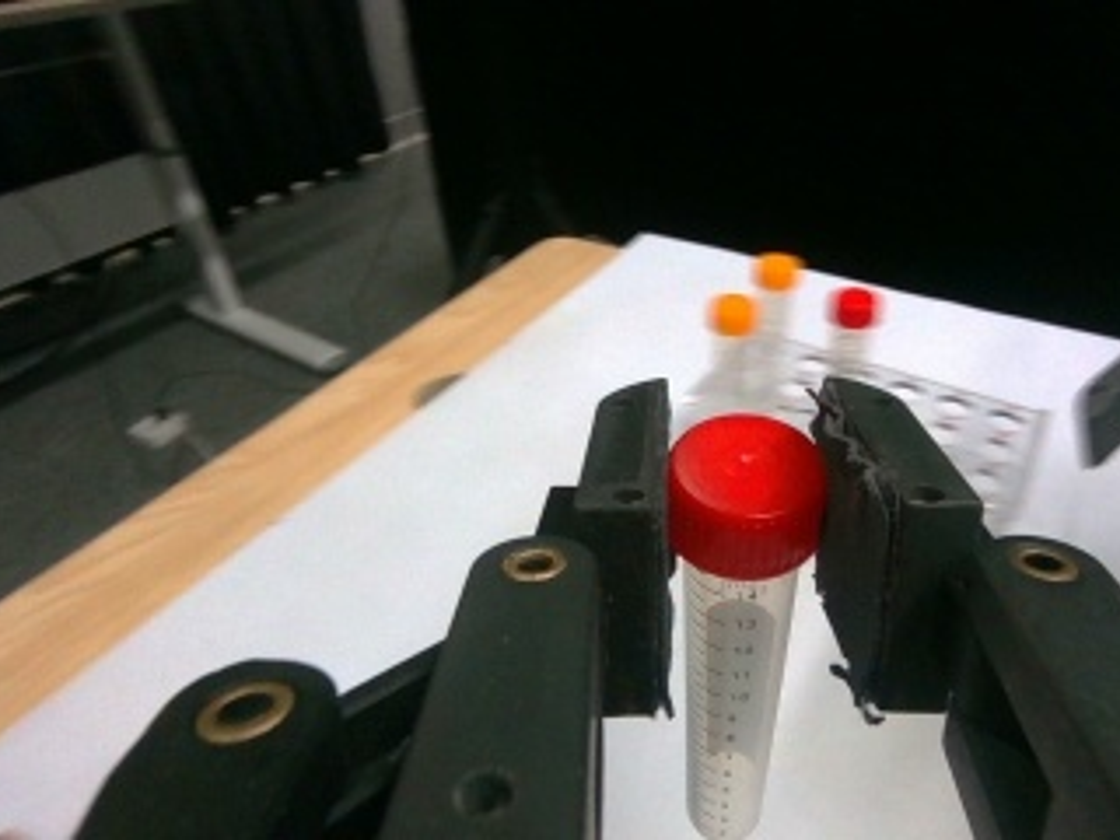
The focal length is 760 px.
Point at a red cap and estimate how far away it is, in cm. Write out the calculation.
Location: (747, 477)
Edges: (747, 414), (747, 579)
Size in the image = 579 - 414 = 165 px
Physical size ≈ 2.2 cm
Depth = focal length * physical size / size in the image = 760 * 2.2 / 165 = 10.1 cm
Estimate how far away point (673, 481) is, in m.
0.09
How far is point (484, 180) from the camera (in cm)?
152.7
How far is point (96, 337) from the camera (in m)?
1.69
